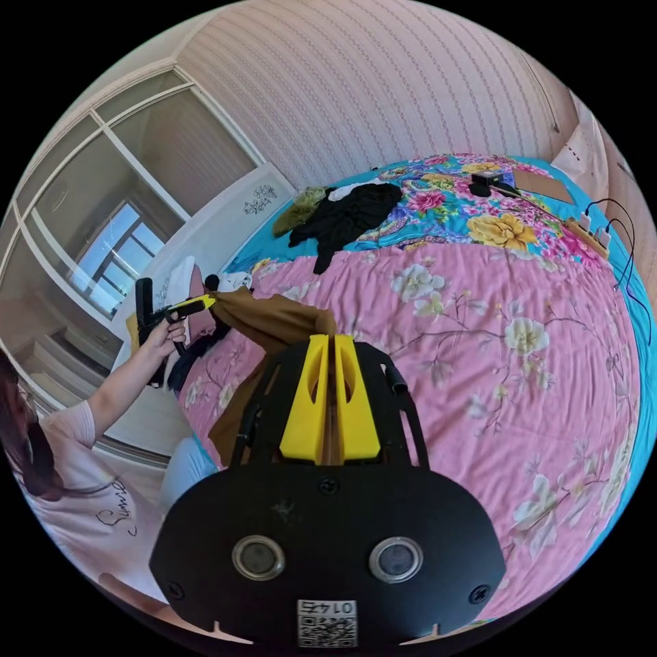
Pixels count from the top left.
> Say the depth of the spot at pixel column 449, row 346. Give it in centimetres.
~31.7 centimetres
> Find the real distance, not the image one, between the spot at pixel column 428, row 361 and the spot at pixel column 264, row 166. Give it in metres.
~2.068 metres
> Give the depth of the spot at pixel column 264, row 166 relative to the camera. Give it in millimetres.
~1331 millimetres
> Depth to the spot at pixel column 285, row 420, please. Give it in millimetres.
~68 millimetres
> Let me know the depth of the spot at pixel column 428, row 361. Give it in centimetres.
~32.9 centimetres
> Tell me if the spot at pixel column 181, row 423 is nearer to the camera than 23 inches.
no
